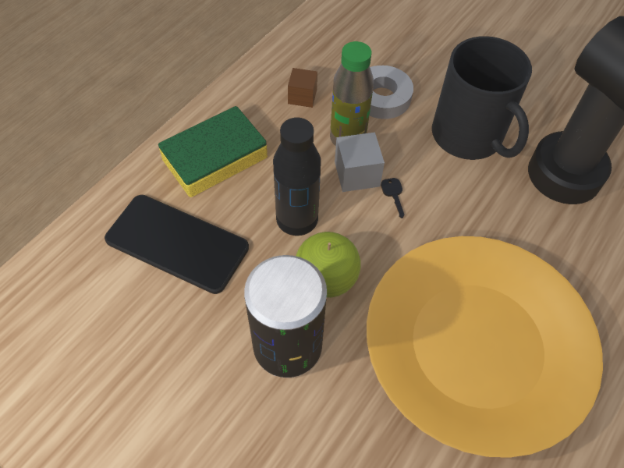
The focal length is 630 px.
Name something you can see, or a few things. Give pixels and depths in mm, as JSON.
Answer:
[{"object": "mug", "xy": [479, 111], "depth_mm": 659}, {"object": "bottle", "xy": [296, 178], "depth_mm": 581}, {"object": "sponge", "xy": [213, 150], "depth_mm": 688}, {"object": "can", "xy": [286, 314], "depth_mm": 486}]

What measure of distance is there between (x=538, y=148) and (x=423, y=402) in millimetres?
316

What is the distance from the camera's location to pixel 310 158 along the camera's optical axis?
574 millimetres

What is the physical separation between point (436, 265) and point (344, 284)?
0.11 m

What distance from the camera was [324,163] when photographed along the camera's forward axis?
28.28 inches

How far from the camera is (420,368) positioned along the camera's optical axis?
588mm

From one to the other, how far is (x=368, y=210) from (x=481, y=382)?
215 millimetres

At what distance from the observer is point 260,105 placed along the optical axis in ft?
2.50

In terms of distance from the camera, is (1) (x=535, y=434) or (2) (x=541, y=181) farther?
(2) (x=541, y=181)

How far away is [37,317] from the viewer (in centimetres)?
61.2

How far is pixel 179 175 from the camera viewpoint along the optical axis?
0.67 metres

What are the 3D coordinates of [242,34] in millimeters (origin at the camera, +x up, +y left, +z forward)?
(605, 212, 1903)

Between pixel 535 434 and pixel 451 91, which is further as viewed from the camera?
pixel 451 91

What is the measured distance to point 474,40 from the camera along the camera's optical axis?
2.224 feet

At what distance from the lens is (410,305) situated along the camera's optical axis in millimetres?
618

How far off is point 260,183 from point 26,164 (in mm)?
1161

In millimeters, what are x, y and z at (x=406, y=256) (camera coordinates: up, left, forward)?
(-22, -95, 630)
